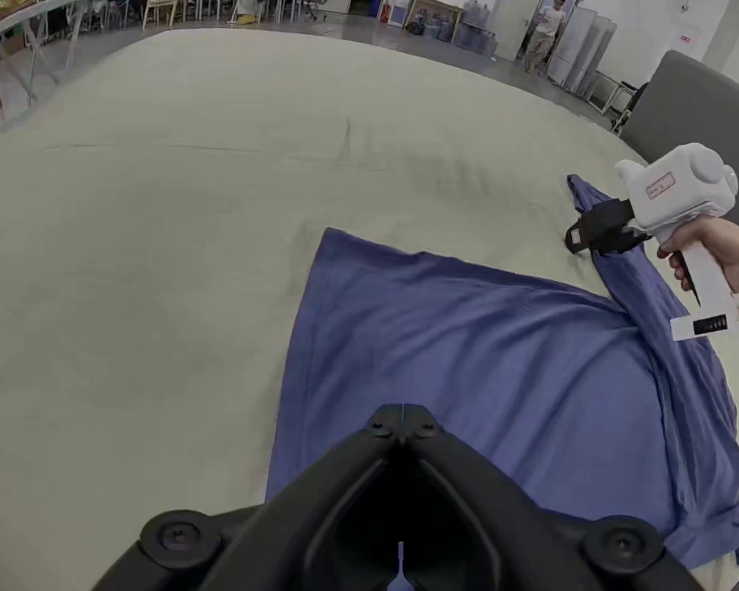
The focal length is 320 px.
### Does pixel (216, 438) fall at a range of less than 30cm from the camera? True or false?
true

### What's the camera's distance to pixel (173, 212)? Roughly is fine.
Measured from the camera, pixel (173, 212) is 28cm away.

### How far into the scene is pixel (251, 377), counting from the camera? Roughly is fine.
From the viewpoint of this photo, pixel (251, 377) is 21cm away.

### how far away is pixel (173, 212) from pixel (251, 377)
Roughly is fine.
Pixel (251, 377) and pixel (173, 212) sit about 19cm from each other.

### Which sits closer to the camera, pixel (161, 442) or pixel (607, 380), in this frame?
Looking at pixel (161, 442) and pixel (607, 380), what sits nearer the lens is pixel (161, 442).

### Less than 560cm between the lens and pixel (253, 10)? True or false?
true

### Could you estimate how far pixel (523, 79) is from the camera? Roughly is fine.
By my estimate, pixel (523, 79) is 418cm from the camera.

### Distance, pixel (523, 79) to pixel (161, 442)? Roughly is fine.
The actual distance between pixel (523, 79) and pixel (161, 442) is close to 608cm.

